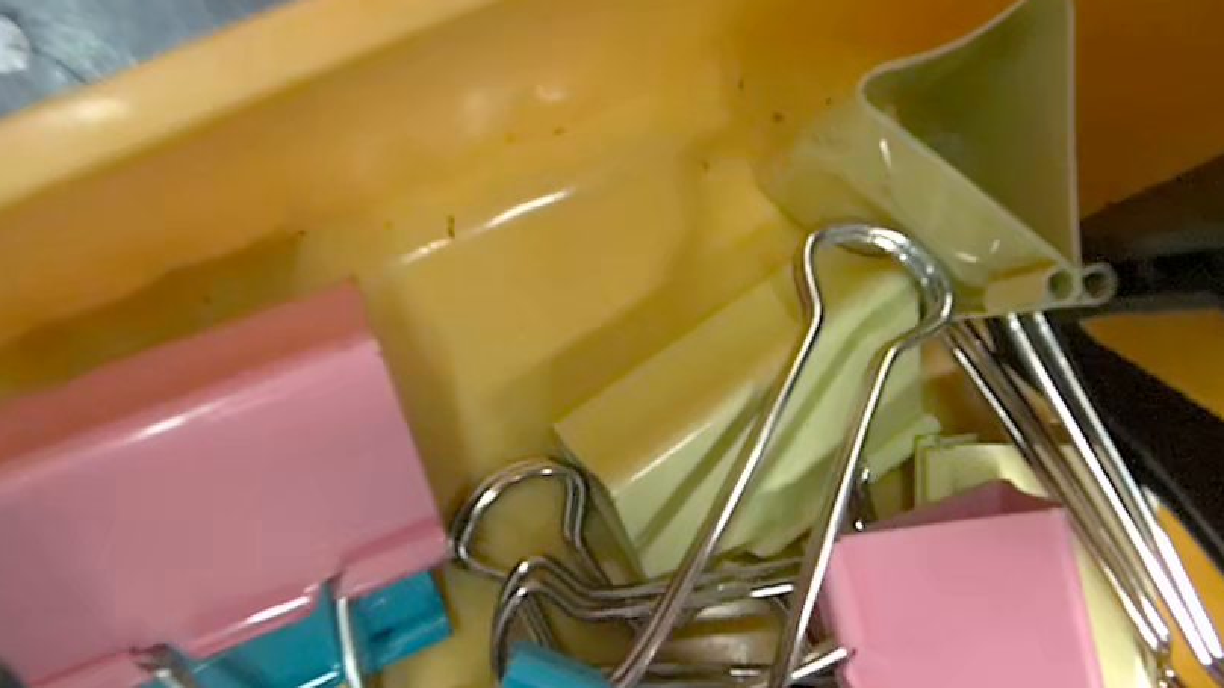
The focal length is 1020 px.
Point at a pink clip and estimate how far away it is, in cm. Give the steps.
Position in the image: (141, 508)
Opposite edges: (101, 368), (218, 652)
Apparent size = √((218 - 101)² + (652 - 368)²) = 307 px
Actual size ≈ 3.3 cm
Distance from the camera = focal length × actual size / apparent size = 1020 × 3.3 / 307 = 11.0 cm
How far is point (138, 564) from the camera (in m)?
0.108
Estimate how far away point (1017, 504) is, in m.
0.129
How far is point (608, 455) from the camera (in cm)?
13.4
